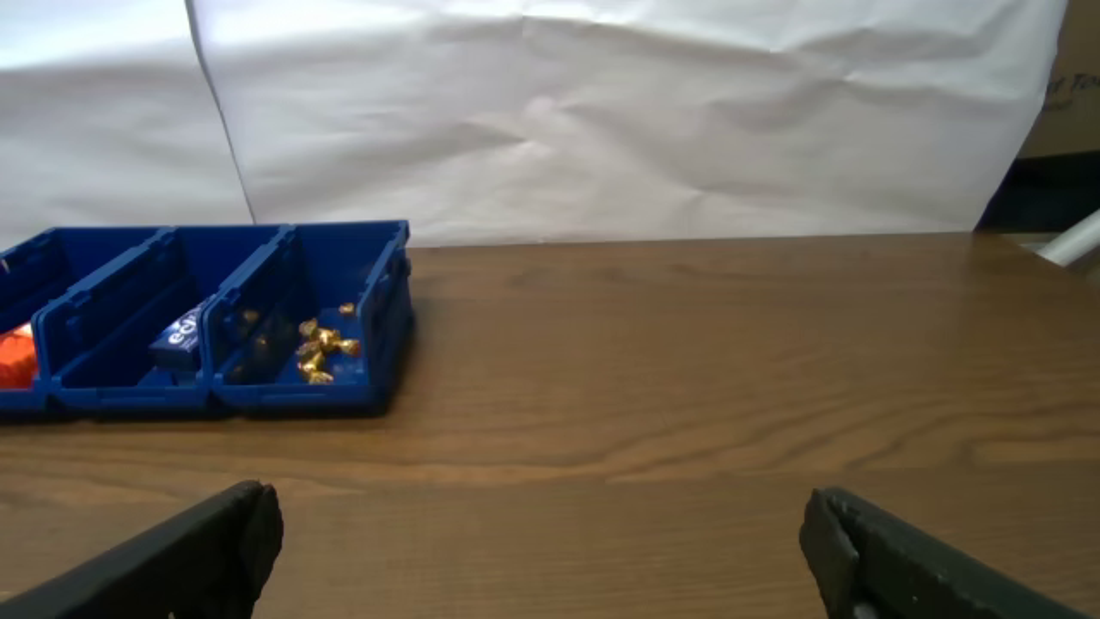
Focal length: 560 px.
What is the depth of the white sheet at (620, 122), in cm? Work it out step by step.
Real span ≈ 81.0 cm
Edge pixels: (229, 122), (1032, 122)
Span in pixels = 1032 - 229 = 803 px
Depth = focal length * real span / span in pixels = 560 * 81.0 / 803 = 56.5 cm
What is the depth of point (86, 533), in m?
0.297
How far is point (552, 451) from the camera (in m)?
0.350
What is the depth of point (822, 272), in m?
0.565
